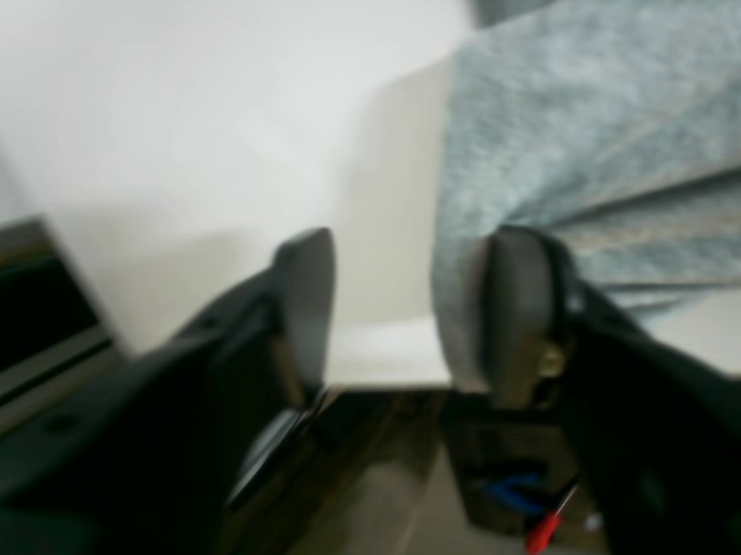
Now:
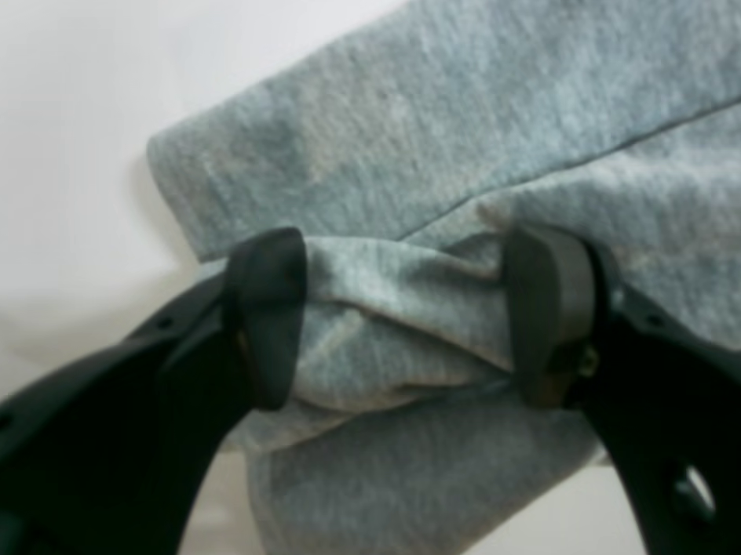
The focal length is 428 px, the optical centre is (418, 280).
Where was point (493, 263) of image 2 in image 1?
moved
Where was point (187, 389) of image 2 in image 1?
on the gripper
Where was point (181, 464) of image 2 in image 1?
on the gripper
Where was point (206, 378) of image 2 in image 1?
on the gripper
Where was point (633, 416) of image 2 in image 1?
on the gripper
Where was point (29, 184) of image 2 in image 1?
out of view
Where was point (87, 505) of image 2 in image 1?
on the gripper
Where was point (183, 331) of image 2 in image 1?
on the gripper
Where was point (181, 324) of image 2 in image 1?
on the gripper
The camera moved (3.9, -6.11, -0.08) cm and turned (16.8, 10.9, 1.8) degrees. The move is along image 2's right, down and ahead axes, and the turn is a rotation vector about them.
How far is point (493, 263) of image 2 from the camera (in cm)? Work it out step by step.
Match in image 1: it moved, so can't triangulate
Depth: about 10.7 cm
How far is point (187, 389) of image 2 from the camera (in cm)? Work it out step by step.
Match in image 1: it moves with the camera, so can't triangulate
Depth: about 7.2 cm
